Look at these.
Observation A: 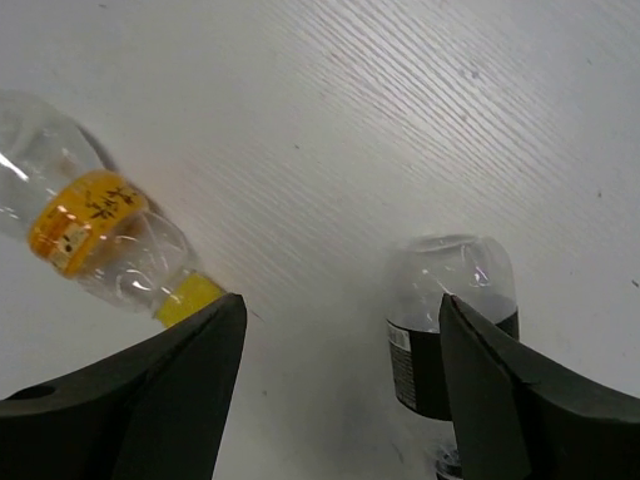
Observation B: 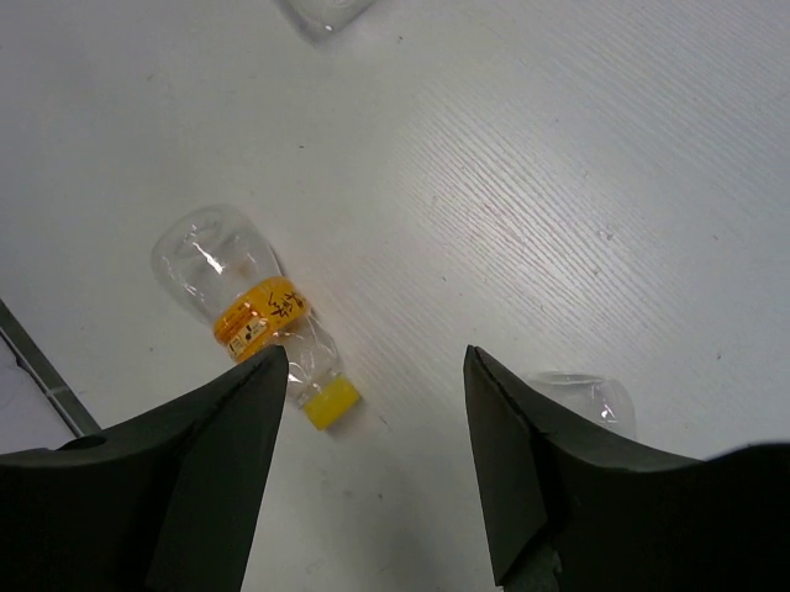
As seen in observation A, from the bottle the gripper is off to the right.
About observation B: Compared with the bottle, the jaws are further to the right in the image.
